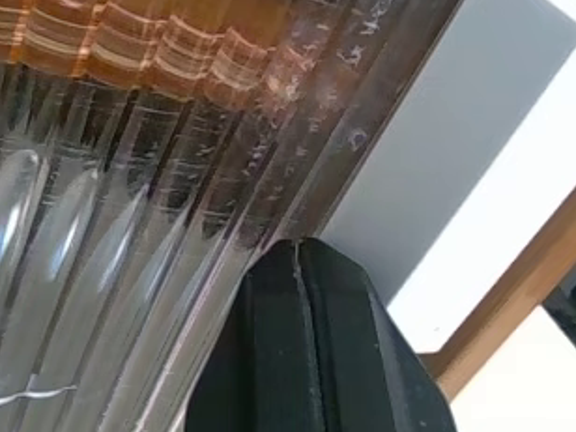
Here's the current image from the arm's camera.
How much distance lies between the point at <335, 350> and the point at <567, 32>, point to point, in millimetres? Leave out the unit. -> 43
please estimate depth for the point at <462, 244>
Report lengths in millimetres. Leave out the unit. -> 95
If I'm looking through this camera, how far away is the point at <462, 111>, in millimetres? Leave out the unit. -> 93
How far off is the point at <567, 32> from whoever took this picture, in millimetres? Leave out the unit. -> 83
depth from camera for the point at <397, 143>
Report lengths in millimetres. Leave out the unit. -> 103
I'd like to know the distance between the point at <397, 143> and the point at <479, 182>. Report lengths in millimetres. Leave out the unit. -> 17
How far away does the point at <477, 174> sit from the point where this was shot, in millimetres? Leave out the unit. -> 90
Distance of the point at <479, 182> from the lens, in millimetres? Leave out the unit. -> 89
